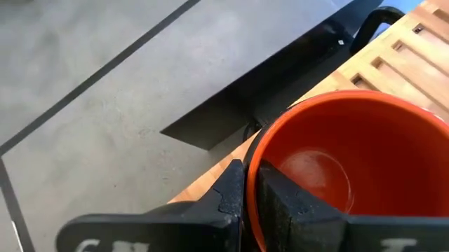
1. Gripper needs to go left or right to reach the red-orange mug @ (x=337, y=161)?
right
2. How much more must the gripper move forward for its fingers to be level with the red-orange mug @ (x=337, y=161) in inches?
about 1.4 in
